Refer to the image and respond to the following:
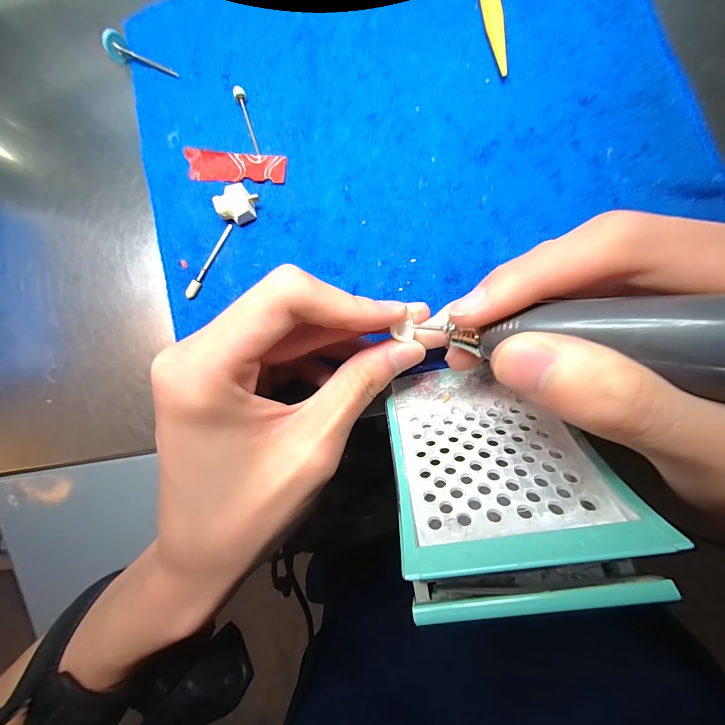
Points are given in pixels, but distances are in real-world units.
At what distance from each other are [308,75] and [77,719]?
0.34 m

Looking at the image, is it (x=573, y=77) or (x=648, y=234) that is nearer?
(x=648, y=234)

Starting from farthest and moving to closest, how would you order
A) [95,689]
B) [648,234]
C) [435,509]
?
1. [95,689]
2. [435,509]
3. [648,234]

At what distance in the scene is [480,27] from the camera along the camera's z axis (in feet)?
0.53

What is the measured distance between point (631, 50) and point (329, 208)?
167 mm

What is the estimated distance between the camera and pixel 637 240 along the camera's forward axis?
77 mm

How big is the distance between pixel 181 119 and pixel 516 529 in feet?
0.89

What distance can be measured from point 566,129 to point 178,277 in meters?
0.22

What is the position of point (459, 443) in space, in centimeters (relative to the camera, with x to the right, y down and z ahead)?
(4.2, 3.5, 13.1)

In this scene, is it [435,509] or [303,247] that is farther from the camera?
[303,247]

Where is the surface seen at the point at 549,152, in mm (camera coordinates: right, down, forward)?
(95, -106, 155)

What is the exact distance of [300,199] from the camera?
0.562 feet

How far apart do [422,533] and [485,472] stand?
34 mm

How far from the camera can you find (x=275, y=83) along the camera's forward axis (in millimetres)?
179

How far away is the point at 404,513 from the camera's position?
0.11m

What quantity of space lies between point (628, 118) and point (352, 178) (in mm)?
138

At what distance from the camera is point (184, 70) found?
0.19m

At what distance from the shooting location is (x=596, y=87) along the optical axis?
6.04 inches

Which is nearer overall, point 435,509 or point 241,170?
point 435,509

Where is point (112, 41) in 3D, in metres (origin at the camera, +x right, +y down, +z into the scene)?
(-0.153, -0.196, 0.187)

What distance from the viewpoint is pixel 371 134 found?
16.8 cm

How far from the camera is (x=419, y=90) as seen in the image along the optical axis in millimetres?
166

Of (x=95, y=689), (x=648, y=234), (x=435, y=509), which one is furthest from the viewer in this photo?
(x=95, y=689)
